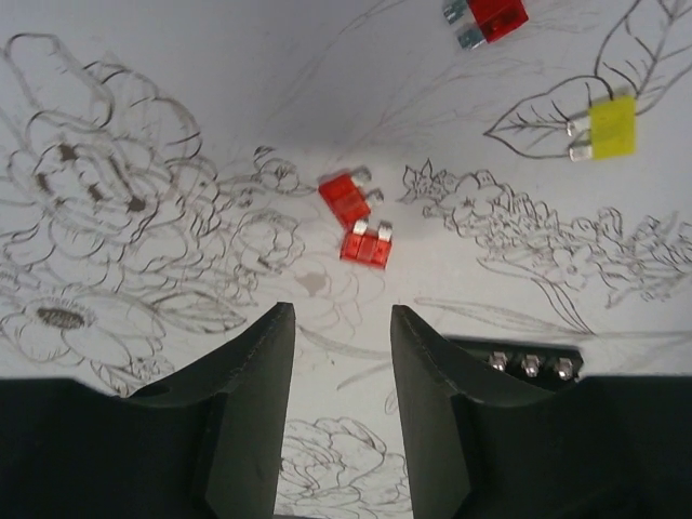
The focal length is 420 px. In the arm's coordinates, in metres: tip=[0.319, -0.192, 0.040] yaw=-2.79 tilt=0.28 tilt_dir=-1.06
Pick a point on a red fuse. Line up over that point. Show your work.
Red fuse: pixel (366, 245)
Spot straight below the gripper: (334, 261)
Error right in the image ≈ 0.012 m
Error up in the image ≈ 0.010 m
Image right, in the arm's axes = (cos(yaw), sin(yaw)) = (cos(-2.79), sin(-2.79)) = (-0.939, -0.344)
Image up, in the arm's axes = (-sin(yaw), cos(yaw)) = (0.344, -0.939)
Move = error right × image right + error up × image up = 0.012 × (-0.939, -0.344) + 0.010 × (0.344, -0.939) = (-0.008, -0.014) m
Goal = tip + move = (0.319, -0.192) + (-0.008, -0.014) = (0.311, -0.206) m
Distance to move = √((-0.008)² + (-0.014)²) = 0.016 m
Lined up to begin with (within 0.02 m)? 0.016 < 0.02, so yes
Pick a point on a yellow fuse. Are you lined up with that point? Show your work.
Yellow fuse: pixel (613, 118)
Spot straight below the gripper: (334, 261)
Error right in the image ≈ 0.090 m
Error up in the image ≈ 0.062 m
Image right, in the arm's axes = (cos(yaw), sin(yaw)) = (cos(-2.79), sin(-2.79)) = (-0.939, -0.344)
Image up, in the arm's axes = (-sin(yaw), cos(yaw)) = (0.344, -0.939)
Move = error right × image right + error up × image up = 0.090 × (-0.939, -0.344) + 0.062 × (0.344, -0.939) = (-0.063, -0.089) m
Goal = tip + move = (0.319, -0.192) + (-0.063, -0.089) = (0.256, -0.281) m
Distance to move = √((-0.063)² + (-0.089)²) = 0.109 m
Lined up (within 0.02 m)? 0.109 ≥ 0.02, so no
